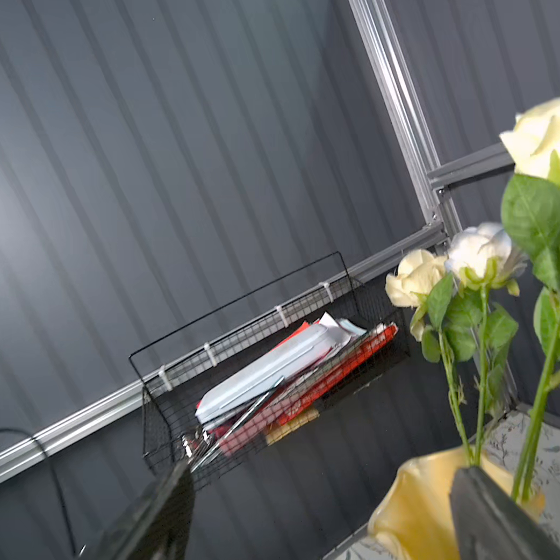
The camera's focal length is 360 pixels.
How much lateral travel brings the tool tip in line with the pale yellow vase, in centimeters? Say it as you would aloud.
right: eight centimetres
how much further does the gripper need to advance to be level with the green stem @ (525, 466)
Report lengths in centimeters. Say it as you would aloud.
fourteen centimetres
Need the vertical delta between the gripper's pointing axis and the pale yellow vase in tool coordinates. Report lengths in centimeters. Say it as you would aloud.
down: twenty-six centimetres
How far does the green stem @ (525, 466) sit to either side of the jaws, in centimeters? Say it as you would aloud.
right: sixteen centimetres
